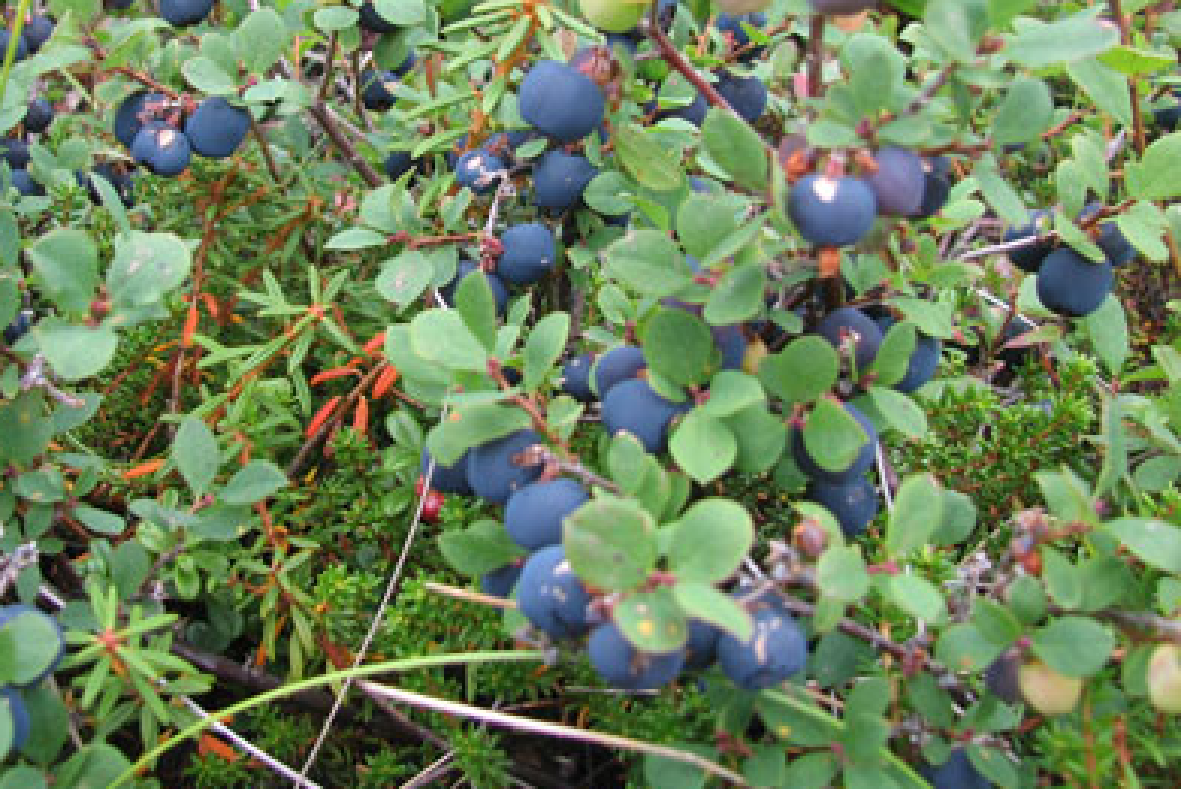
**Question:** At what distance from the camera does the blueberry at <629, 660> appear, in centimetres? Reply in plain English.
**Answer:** Approximately 22.2 centimetres.

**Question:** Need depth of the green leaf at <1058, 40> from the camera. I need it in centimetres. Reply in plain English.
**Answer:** The depth is 23.5 centimetres.

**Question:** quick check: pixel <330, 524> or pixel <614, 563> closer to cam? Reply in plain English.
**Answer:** Closer: pixel <614, 563>

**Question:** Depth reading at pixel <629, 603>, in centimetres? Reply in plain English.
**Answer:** That's 21.9 centimetres.

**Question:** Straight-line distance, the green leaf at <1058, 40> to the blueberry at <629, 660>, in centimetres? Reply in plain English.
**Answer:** Approximately 8.6 centimetres.

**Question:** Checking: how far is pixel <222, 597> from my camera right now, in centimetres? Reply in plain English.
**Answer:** About 29.4 centimetres from the camera.

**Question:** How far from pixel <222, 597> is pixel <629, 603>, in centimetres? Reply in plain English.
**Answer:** That's roughly 9.1 centimetres.

